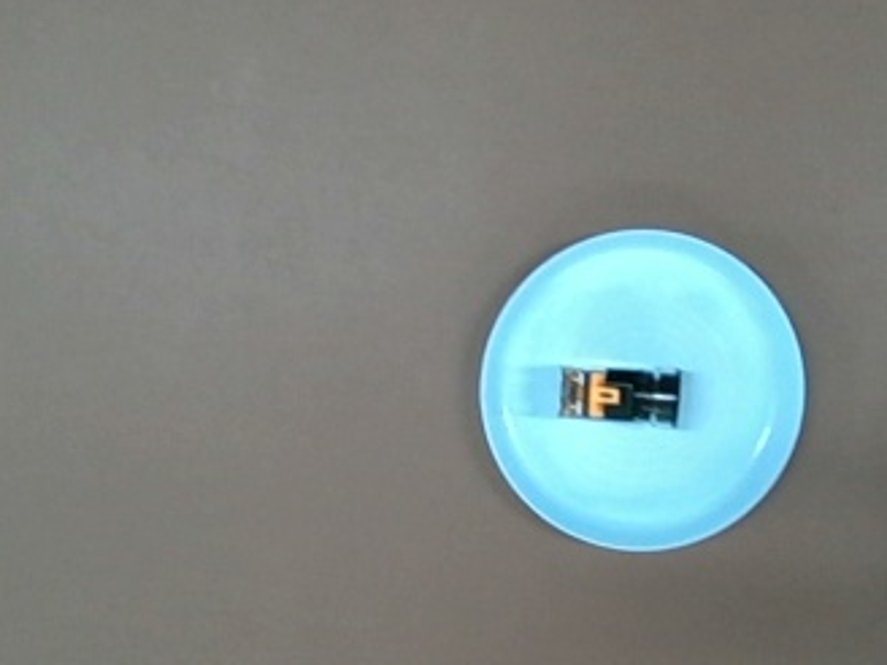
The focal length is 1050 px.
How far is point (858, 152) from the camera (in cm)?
60.8
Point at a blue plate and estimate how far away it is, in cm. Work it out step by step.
Location: (631, 298)
Opposite edges: (480, 390), (804, 390)
Span in the image = 804 - 480 = 324 px
Actual span ≈ 18.8 cm
Depth = focal length · actual span / span in the image = 1050 · 18.8 / 324 = 60.9 cm
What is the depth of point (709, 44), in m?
0.60
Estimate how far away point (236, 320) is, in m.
0.63
